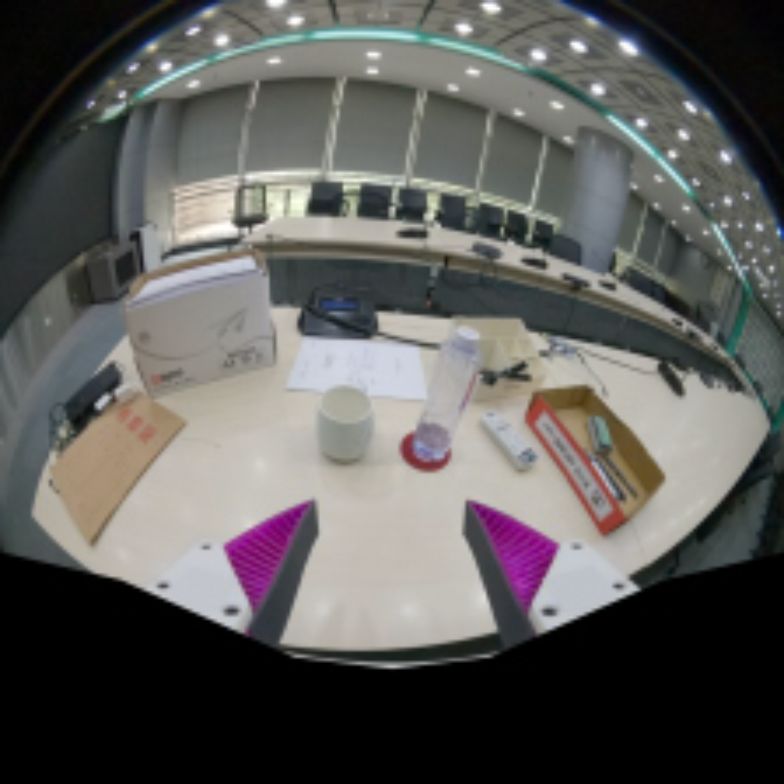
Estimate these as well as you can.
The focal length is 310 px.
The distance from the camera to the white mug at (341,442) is 45 centimetres.
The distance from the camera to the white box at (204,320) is 49 centimetres.
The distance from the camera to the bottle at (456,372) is 40 centimetres.
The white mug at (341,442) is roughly 8 centimetres across.
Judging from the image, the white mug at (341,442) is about 12 centimetres long.
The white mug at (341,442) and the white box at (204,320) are 35 centimetres apart.
